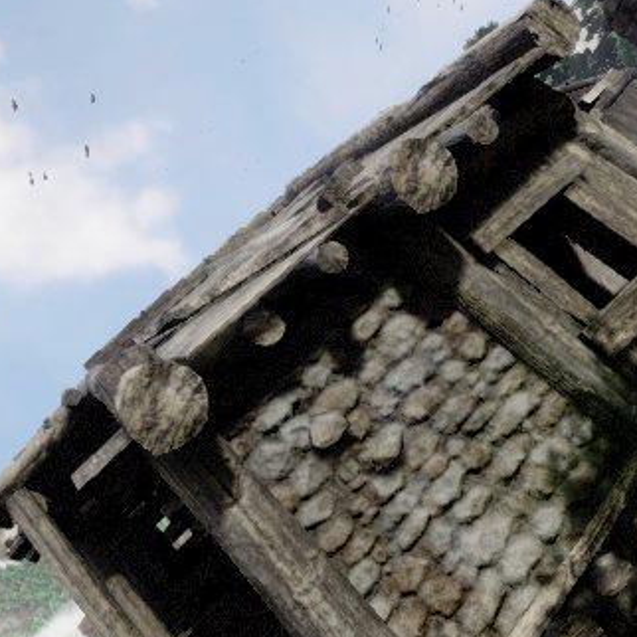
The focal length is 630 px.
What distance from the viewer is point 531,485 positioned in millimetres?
4525

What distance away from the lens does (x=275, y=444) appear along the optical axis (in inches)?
182

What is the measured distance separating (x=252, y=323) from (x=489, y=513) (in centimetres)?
217

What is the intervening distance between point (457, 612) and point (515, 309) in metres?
2.29

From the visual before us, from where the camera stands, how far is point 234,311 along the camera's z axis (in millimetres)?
4582

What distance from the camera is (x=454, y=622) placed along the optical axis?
407 centimetres

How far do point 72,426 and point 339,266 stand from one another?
22.4 feet

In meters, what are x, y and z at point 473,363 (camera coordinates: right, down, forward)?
(1.20, 0.36, 4.98)

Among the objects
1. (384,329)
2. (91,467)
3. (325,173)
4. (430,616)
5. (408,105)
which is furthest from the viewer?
(325,173)

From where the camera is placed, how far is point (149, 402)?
390 centimetres

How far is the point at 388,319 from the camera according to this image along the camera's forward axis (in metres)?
5.13

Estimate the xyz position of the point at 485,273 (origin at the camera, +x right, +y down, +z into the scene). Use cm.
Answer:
(133, -34, 516)

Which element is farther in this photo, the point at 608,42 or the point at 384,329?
the point at 608,42

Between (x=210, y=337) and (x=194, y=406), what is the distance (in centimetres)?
58

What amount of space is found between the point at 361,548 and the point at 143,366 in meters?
1.93

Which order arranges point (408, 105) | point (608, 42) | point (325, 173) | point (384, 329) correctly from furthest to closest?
point (608, 42) → point (325, 173) → point (408, 105) → point (384, 329)

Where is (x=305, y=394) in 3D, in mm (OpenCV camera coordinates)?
(-105, 593, 4823)

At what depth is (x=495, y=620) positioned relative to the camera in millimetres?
4077

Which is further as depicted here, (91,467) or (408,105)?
(408,105)

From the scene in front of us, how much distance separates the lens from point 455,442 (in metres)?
4.68

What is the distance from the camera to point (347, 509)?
4417 millimetres

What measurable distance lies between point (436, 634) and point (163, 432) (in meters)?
2.20
